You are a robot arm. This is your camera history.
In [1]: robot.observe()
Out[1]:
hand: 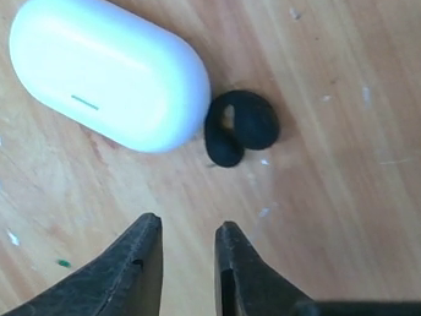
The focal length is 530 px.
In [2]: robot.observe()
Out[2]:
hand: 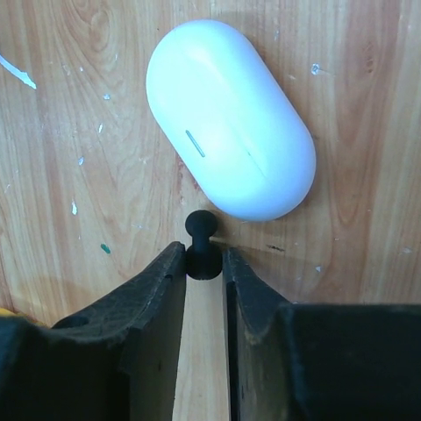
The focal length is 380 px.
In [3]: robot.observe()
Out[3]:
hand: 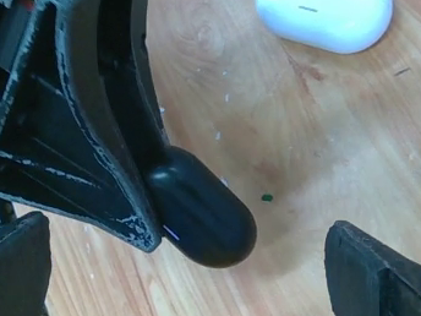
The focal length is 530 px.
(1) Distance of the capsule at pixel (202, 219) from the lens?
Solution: Looks like 22.3 centimeters.
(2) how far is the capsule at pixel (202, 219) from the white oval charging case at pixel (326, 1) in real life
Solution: Somewhere around 11.5 centimeters.
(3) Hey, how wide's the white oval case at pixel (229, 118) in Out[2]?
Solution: The white oval case at pixel (229, 118) in Out[2]: about 3.7 centimeters.
